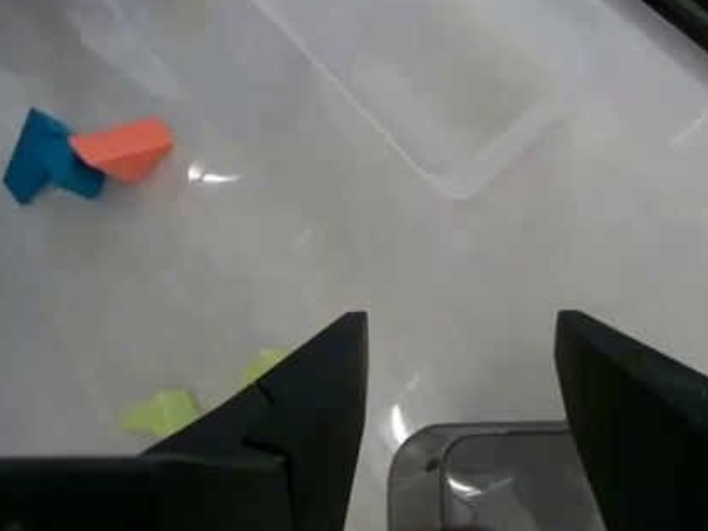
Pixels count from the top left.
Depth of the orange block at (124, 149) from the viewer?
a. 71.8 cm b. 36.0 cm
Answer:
b
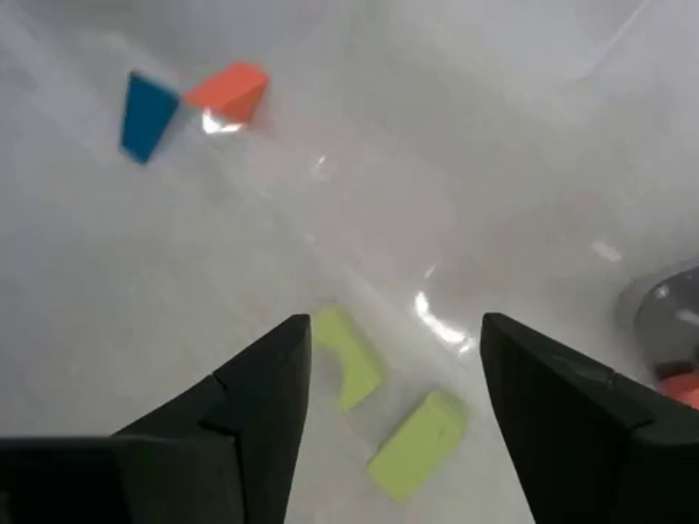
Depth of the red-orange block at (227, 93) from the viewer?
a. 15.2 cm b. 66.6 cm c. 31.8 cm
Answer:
c
